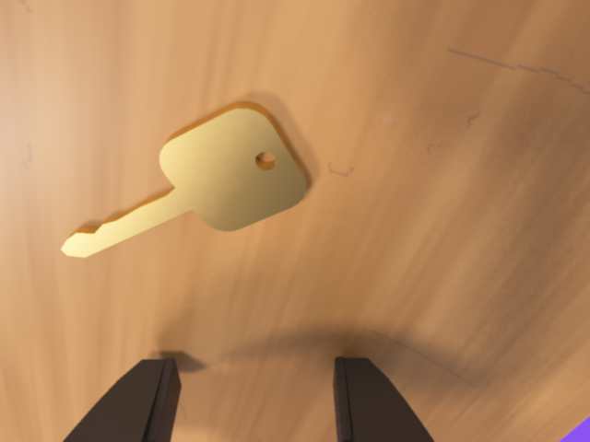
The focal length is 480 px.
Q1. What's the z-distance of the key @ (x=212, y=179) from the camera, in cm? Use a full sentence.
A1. The z-distance from the camera to the key @ (x=212, y=179) is 9.2cm.

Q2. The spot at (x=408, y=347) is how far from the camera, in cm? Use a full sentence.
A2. The camera sees the spot at (x=408, y=347) at a depth of 12.7cm.

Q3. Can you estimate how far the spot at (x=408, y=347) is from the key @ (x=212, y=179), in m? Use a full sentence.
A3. distance from the key @ (x=212, y=179) to the spot at (x=408, y=347) is roughly 0.071m

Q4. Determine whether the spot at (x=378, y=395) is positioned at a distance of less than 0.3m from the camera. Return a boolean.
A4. True

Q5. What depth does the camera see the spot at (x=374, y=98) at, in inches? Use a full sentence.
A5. The spot at (x=374, y=98) is at a depth of 3.3in.

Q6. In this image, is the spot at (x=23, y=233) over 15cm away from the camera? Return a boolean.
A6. False

